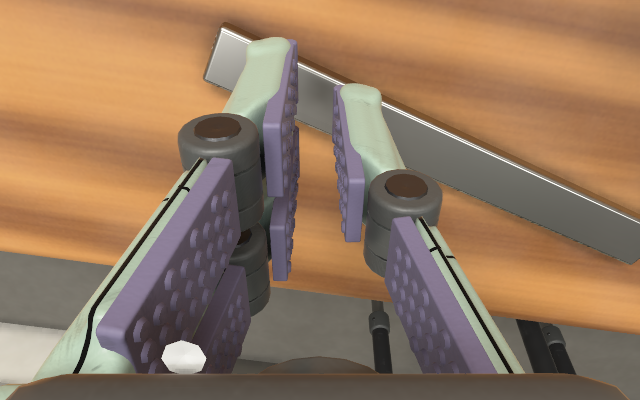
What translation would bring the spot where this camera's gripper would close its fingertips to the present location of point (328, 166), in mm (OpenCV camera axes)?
(5, 1, 89)

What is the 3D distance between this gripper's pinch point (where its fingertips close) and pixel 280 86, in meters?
0.027

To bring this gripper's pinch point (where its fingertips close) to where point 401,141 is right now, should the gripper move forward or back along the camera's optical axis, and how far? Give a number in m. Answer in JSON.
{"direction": "forward", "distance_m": 0.070}

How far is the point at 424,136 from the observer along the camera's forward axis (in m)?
0.201

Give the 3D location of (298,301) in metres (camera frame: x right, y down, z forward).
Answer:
(-0.068, 0.319, 1.537)

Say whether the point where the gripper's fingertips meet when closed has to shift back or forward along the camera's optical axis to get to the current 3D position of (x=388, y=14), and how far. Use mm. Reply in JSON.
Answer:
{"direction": "forward", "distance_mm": 48}

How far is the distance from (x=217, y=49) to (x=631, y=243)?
0.675 ft

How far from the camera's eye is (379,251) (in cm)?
10.2

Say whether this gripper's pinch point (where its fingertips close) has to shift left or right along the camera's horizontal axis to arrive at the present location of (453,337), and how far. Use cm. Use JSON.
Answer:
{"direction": "right", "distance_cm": 2.1}

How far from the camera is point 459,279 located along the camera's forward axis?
0.263 ft

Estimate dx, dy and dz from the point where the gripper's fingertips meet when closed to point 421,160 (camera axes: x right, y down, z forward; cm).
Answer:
(4.4, -0.1, 7.6)

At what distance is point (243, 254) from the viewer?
0.101 metres

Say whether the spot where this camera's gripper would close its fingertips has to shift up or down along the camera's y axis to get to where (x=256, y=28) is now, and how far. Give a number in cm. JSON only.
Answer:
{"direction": "up", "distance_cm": 4.9}

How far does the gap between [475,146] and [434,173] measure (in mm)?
20

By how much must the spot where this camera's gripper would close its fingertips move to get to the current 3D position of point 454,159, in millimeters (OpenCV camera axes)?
(58, -1, 75)

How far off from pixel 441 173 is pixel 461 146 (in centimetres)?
1.5

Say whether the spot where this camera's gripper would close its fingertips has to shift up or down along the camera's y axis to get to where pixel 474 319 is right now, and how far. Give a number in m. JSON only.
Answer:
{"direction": "down", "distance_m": 0.034}

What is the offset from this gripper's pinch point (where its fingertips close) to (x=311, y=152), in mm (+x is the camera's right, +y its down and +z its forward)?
(-3, -5, 85)

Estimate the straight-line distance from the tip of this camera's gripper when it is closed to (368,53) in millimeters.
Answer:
73

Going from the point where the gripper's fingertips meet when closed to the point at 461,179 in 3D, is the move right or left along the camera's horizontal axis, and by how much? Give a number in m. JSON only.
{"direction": "right", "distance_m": 0.063}
